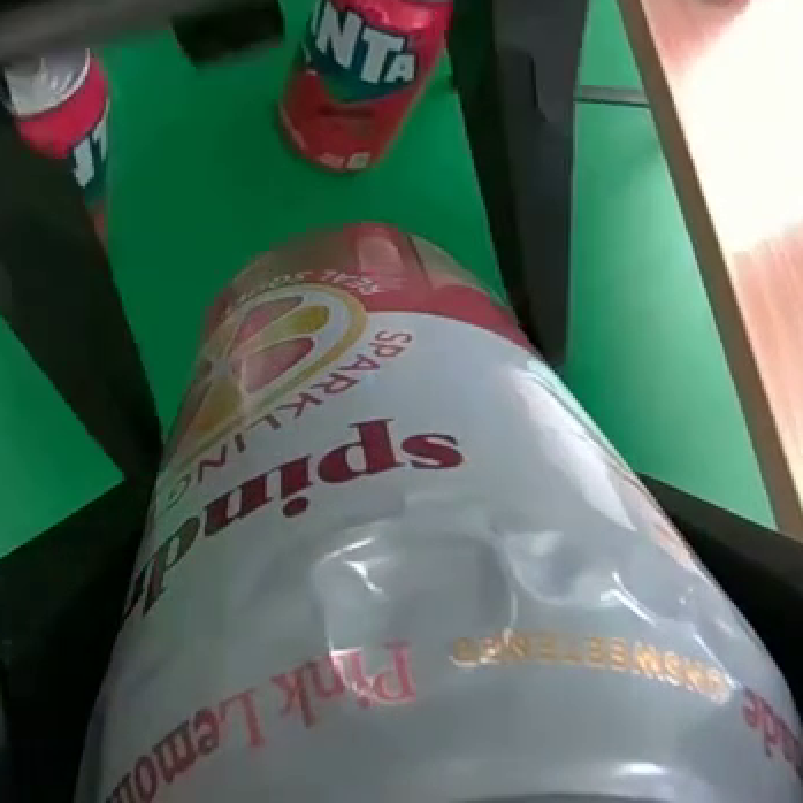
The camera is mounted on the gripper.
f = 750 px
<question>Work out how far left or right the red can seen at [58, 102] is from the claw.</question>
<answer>Left 10.2 centimeters</answer>
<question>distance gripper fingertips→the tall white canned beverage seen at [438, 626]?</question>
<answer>5.3 centimeters</answer>
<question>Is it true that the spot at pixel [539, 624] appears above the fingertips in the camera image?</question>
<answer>No</answer>
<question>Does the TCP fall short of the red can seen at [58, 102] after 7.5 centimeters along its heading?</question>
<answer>Yes</answer>
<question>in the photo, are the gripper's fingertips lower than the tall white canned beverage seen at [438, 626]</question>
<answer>No</answer>
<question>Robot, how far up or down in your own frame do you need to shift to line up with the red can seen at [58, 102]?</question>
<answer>Up 5.6 centimeters</answer>
